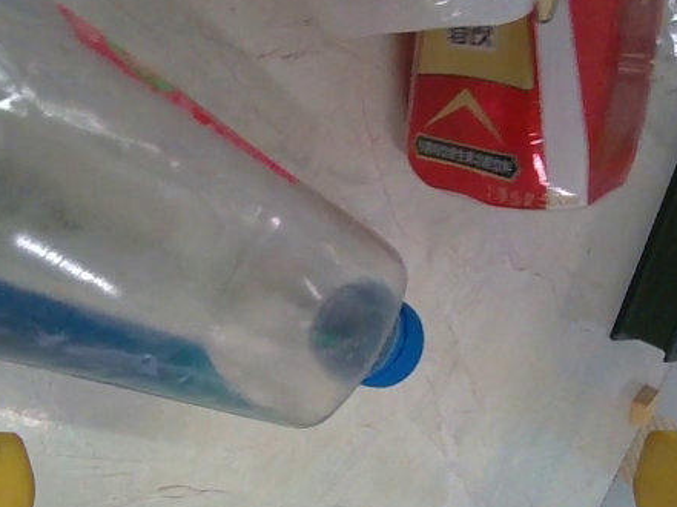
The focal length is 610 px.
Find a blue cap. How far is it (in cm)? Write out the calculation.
Position in the image: (402, 358)
Edge pixels: (382, 388), (419, 318)
Size in the image = √((419 - 382)² + (388 - 318)²) = 79 px
Real size ≈ 2.4 cm
Distance from the camera = focal length · real size / size in the image = 610 · 2.4 / 79 = 18.5 cm
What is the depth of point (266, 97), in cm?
16.8
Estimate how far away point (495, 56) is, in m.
0.17
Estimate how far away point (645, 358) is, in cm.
56.9
